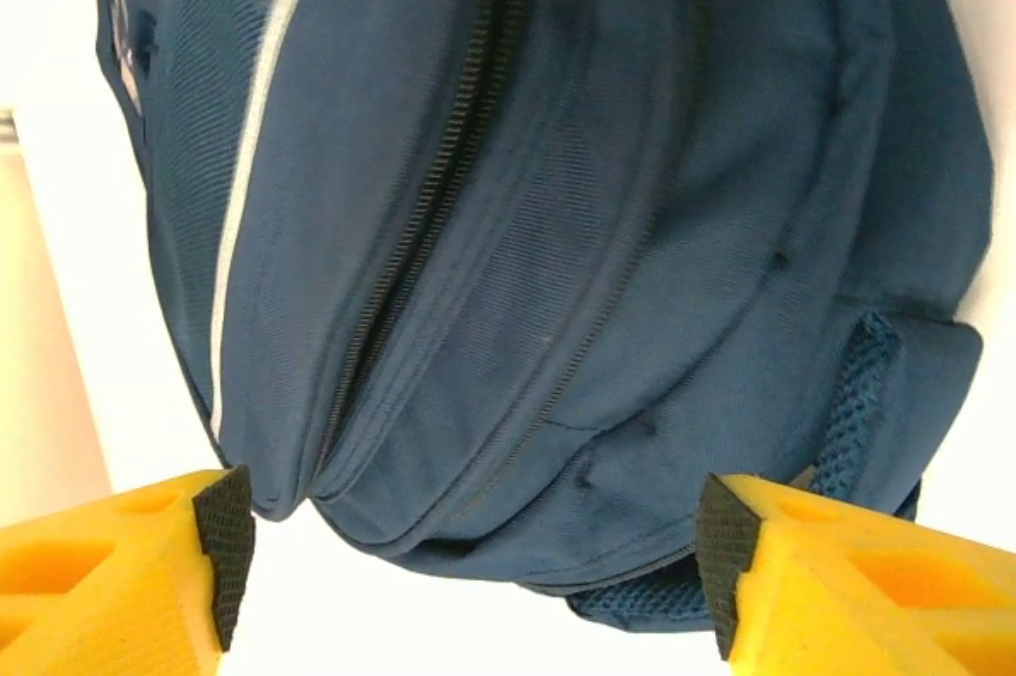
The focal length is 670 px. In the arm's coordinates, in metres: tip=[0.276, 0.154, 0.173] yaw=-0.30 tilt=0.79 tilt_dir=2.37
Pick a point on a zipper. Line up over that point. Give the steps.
Zipper: pixel (437, 183)
Spot straight below the gripper: (718, 372)
Offset right in the image ≈ -0.037 m
Offset up in the image ≈ 0.044 m
Image right, in the arm's axes = (cos(yaw), sin(yaw)) = (cos(-0.30), sin(-0.30)) = (0.955, -0.296)
Image up, in the arm's axes = (-sin(yaw), cos(yaw)) = (0.296, 0.955)
Move = offset right × image right + offset up × image up = -0.037 × (0.955, -0.296) + 0.044 × (0.296, 0.955) = (-0.022, 0.053) m
Goal = tip + move = (0.276, 0.154) + (-0.022, 0.053) = (0.254, 0.207) m
Distance to move = √((-0.022)² + 0.053²) = 0.057 m
Already lined up (within 0.02 m)? 0.057 ≥ 0.02, so no
